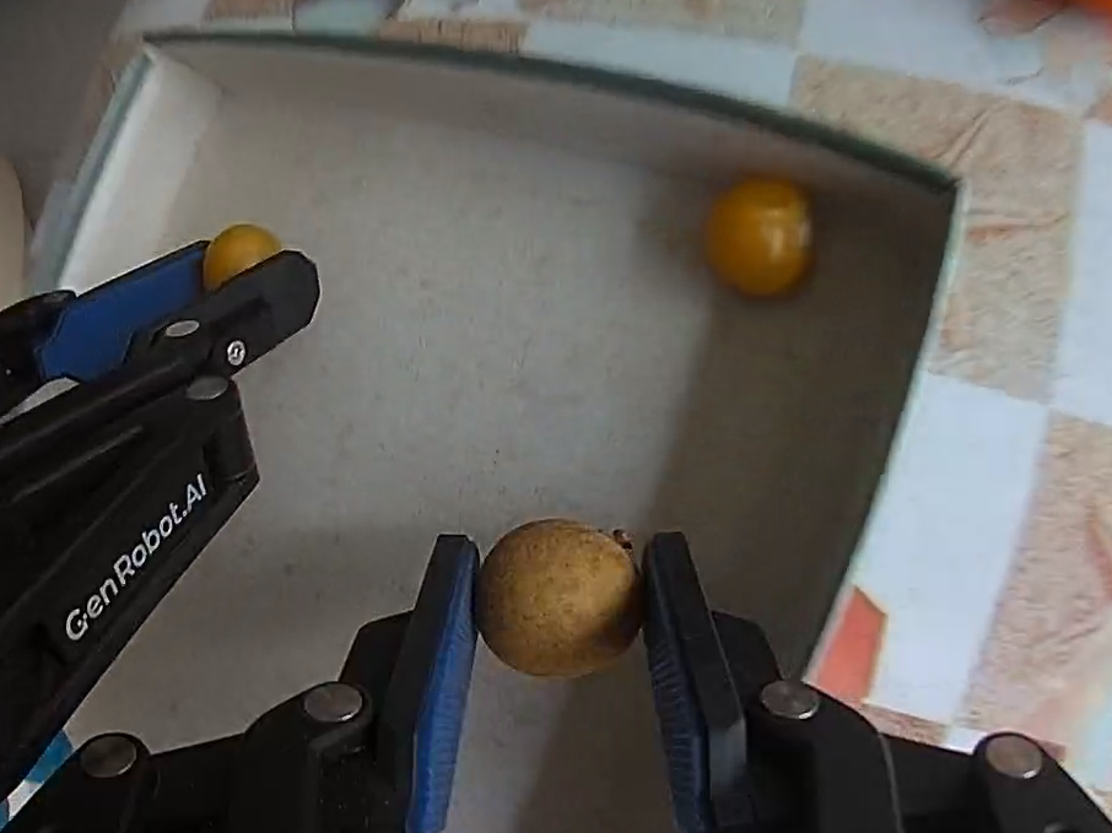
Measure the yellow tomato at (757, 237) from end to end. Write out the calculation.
Physical size ≈ 2.1 cm
Opposite edges: (757, 178), (757, 296)
Size in the image = 296 − 178 = 118 px
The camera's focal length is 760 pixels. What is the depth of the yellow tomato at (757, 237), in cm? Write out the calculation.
Distance = focal length × physical size / size in the image = 760 × 2.1 / 118 = 13.5 cm
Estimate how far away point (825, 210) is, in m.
0.134
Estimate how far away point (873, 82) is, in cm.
14.3
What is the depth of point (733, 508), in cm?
13.8
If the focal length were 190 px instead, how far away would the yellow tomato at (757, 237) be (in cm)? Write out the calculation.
Distance = focal length × physical size / size in the image = 190 × 2.1 / 118 = 3.4 cm
